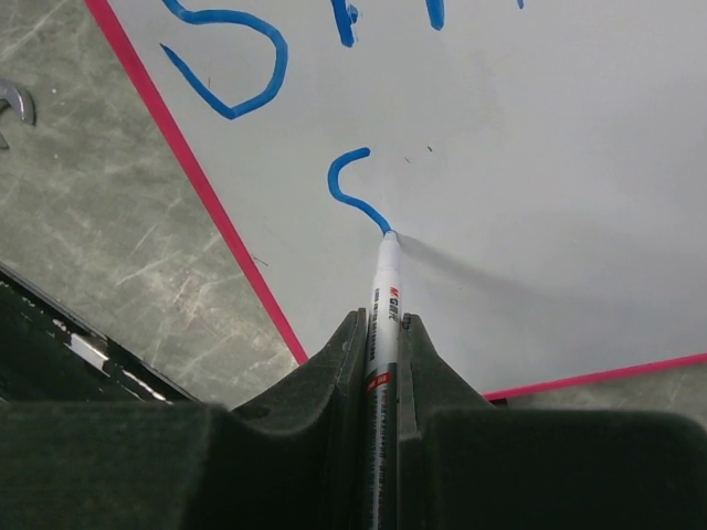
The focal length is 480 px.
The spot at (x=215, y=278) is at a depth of 31.1 cm.
